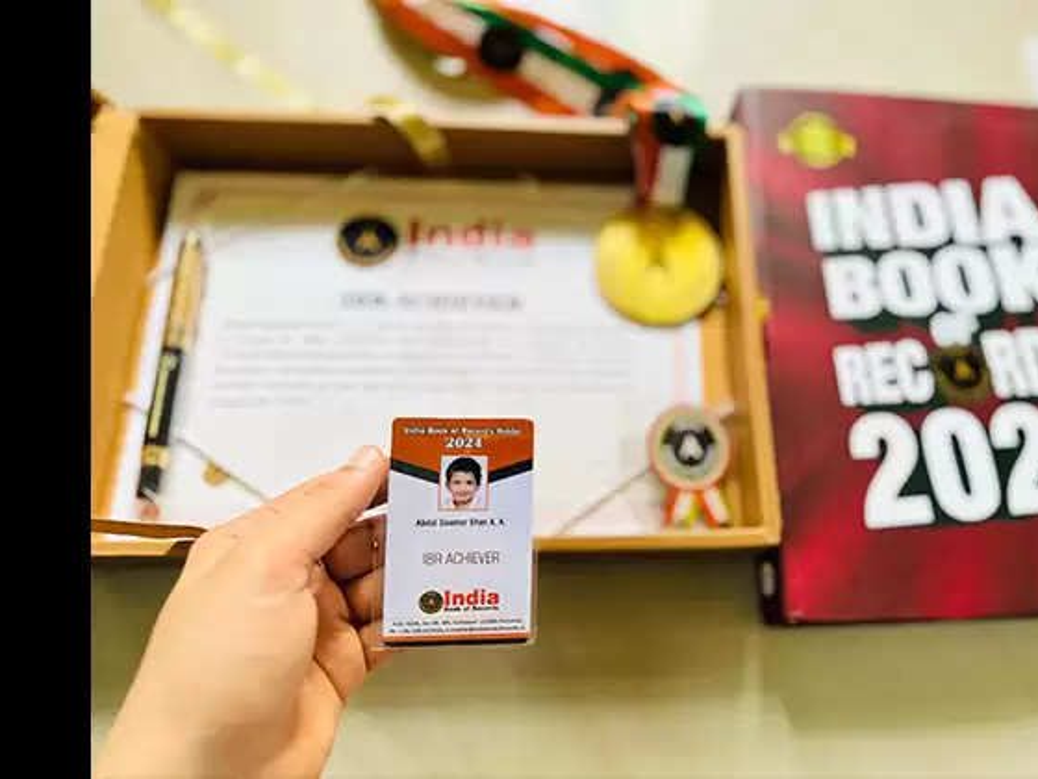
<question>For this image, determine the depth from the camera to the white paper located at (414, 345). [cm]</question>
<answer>55.6</answer>
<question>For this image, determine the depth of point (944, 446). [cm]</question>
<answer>54.5</answer>
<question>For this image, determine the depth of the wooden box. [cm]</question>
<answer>57.9</answer>
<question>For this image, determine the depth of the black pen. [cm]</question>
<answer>53.5</answer>
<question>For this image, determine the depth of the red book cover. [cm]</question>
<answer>56.2</answer>
